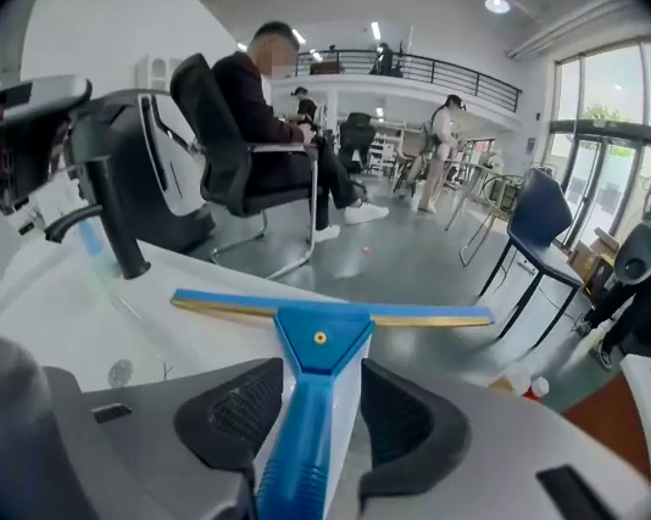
the surface at (449,126) depth from viewpoint (feet): 5.7
range to the surface at (402,227) (feet): 6.1
the surface at (428,239) camera range (feet): 5.5
the surface at (428,127) distance from lens (feet): 6.3
